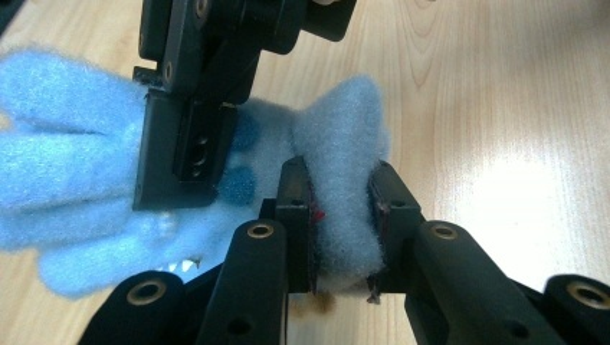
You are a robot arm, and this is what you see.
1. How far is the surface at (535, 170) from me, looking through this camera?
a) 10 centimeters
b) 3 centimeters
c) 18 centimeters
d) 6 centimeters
c) 18 centimeters
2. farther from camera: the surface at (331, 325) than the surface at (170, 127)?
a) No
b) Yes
b) Yes
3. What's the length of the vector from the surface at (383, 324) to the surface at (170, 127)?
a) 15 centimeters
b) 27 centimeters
a) 15 centimeters
